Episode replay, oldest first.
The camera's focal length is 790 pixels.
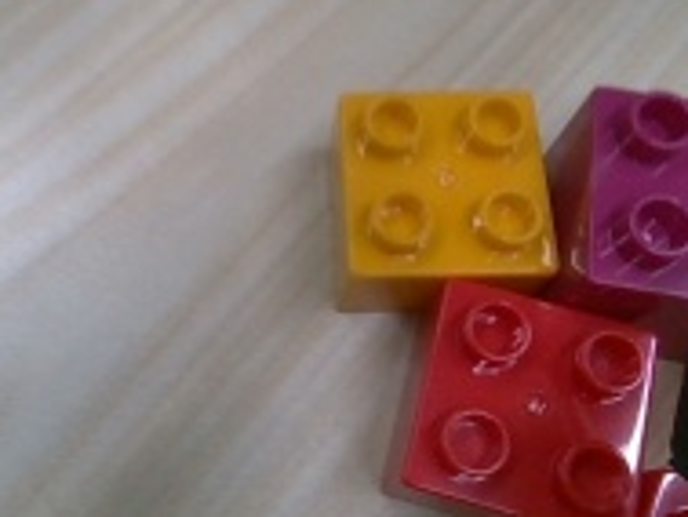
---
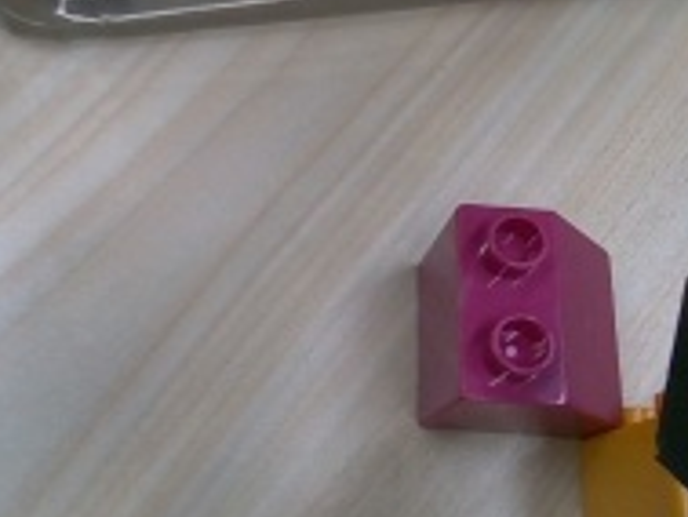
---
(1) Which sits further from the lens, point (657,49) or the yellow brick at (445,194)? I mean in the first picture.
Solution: Point (657,49)
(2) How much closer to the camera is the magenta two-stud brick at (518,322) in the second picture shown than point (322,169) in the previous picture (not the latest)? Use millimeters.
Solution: 25 millimeters
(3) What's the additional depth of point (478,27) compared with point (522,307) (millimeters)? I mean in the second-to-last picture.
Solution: 43 millimeters
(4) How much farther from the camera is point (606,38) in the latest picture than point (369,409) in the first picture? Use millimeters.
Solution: 50 millimeters
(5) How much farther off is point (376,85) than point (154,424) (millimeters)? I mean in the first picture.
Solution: 27 millimeters
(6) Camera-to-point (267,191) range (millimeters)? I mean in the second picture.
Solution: 159 millimeters
